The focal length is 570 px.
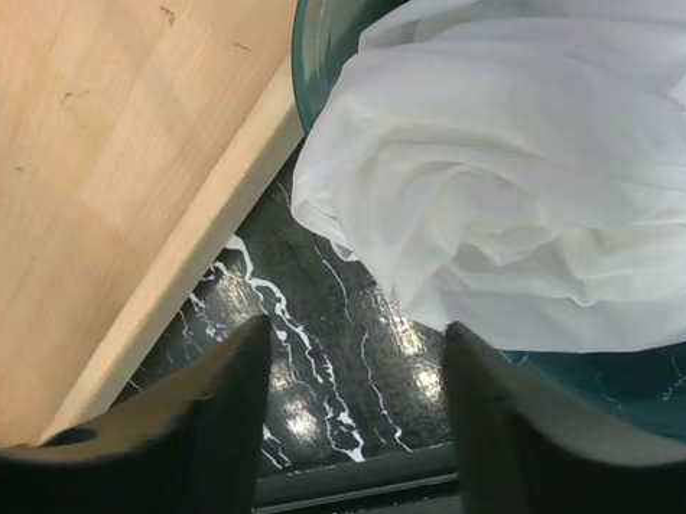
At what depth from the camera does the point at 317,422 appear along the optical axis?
15.07 inches

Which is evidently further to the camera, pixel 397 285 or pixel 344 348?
pixel 344 348

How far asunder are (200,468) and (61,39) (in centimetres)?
34.3

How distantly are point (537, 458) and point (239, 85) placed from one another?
28.7 cm

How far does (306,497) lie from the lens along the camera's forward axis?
0.410 metres

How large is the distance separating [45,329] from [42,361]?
0.101 feet

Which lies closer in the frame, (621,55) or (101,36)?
(621,55)

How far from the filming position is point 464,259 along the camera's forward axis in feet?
0.716

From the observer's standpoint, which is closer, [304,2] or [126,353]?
[304,2]

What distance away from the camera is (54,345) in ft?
1.426

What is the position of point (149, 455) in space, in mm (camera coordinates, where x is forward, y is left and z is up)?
(66, 23, -23)

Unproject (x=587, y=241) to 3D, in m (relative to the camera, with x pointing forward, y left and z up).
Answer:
(0.226, -0.099, 0.006)

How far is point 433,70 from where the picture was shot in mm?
180

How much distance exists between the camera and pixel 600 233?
0.220 m

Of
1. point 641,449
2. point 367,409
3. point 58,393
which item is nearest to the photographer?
point 641,449

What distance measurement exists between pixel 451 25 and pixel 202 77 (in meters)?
0.161

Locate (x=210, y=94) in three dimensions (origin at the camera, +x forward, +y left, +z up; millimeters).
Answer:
(323, 75, 92)

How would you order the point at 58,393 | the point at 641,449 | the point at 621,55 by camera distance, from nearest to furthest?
the point at 641,449 < the point at 621,55 < the point at 58,393

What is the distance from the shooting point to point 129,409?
0.293ft

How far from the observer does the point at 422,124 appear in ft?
0.611

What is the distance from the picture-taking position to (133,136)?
13.76 inches

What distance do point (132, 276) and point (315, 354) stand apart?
136mm

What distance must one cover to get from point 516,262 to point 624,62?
8.1 centimetres
